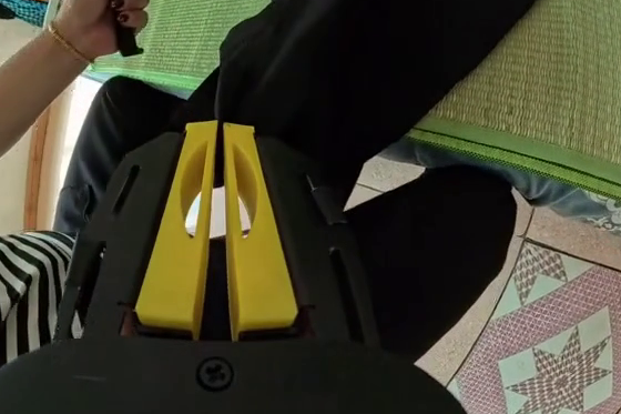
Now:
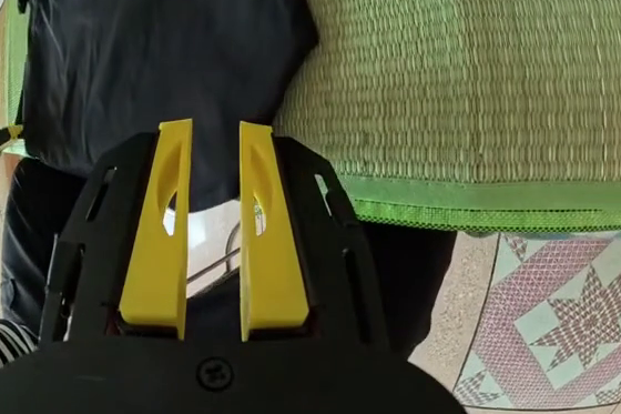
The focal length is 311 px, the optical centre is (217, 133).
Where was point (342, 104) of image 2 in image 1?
[502, 89]
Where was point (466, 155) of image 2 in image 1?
[567, 134]
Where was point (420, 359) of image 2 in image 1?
hidden
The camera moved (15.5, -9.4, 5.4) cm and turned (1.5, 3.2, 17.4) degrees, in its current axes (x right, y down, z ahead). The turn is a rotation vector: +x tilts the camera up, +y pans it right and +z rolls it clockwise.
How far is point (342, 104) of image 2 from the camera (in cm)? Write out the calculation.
Same point in image 1: (502, 89)
Lens distortion: too large to triangulate
Depth by eye ≈ 17.9 cm
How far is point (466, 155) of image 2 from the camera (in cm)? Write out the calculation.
Same point in image 1: (567, 134)
Lens distortion: too large to triangulate
Depth by eye ≈ 12.5 cm
